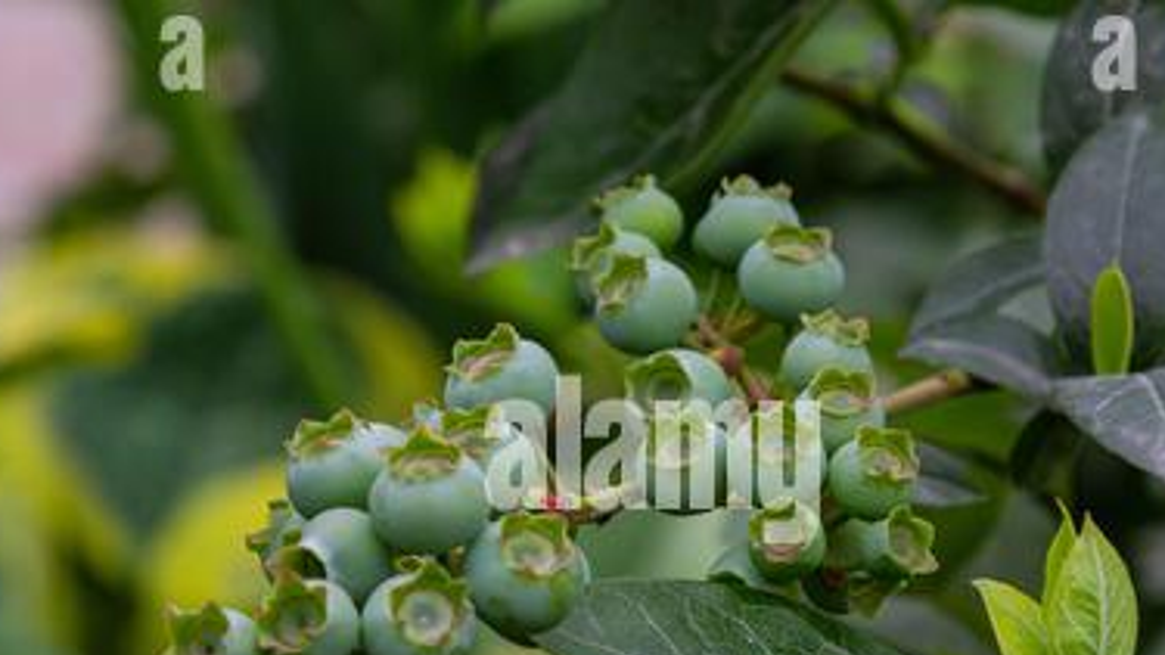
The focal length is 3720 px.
Query: Determine the physical width of the green blueberry at <430, 498>. [metres]
Result: 0.011
Query: ok so the cluster of green blueberries and the dark green leaf at <1129, 231>, which one is further away from the camera in this shot
Result: dark green leaf
